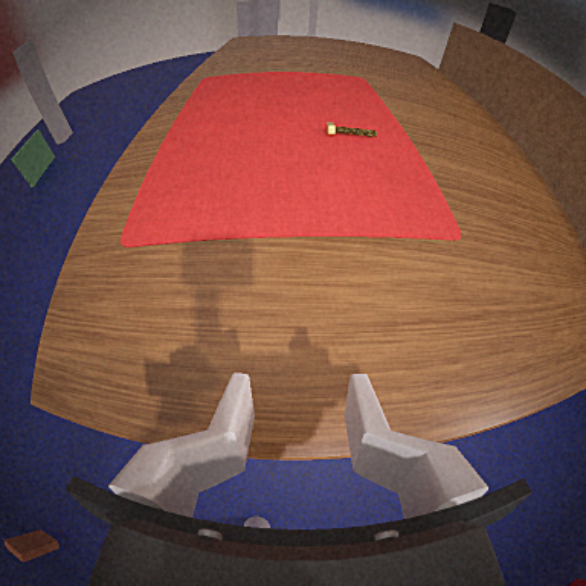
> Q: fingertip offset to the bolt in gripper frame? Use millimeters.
The fingertips need to go 55 millimetres to the right, 152 millimetres up and 240 millimetres forward.
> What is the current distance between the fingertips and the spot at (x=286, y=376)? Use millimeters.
About 66 millimetres.
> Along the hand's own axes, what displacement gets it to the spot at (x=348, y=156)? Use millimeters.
Move the gripper 52 millimetres to the right, 116 millimetres up and 217 millimetres forward.
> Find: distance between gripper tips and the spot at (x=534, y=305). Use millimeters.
Looks like 260 millimetres.
